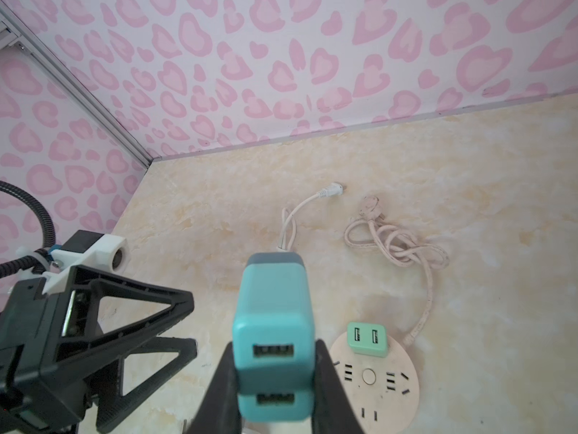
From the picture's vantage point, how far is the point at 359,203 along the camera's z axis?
0.443 metres

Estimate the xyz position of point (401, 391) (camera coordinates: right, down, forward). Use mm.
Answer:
(120, 176, 269)

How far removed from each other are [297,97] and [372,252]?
0.361 m

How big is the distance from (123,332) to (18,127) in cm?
71.3

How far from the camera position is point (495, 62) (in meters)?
0.434

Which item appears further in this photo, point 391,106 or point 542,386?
point 391,106

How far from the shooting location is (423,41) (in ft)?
1.399

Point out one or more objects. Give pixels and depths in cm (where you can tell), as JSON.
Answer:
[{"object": "white cord", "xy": [294, 215]}, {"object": "teal two-port plug", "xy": [272, 320], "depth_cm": 7.1}, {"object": "knotted pink cord", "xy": [398, 244]}]

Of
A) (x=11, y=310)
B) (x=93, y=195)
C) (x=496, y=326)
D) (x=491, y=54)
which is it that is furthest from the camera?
(x=93, y=195)

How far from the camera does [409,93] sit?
50.0cm

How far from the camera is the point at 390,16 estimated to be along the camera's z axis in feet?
1.333

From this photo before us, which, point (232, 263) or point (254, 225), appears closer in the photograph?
point (232, 263)

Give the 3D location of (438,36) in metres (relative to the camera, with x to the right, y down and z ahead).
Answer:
(0.244, -0.278, 0.418)

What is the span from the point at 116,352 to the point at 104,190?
0.753 m

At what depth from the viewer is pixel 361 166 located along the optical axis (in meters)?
0.484

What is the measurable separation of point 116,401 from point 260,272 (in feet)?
0.591

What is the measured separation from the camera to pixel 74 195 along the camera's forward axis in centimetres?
63.4

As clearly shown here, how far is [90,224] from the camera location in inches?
26.36
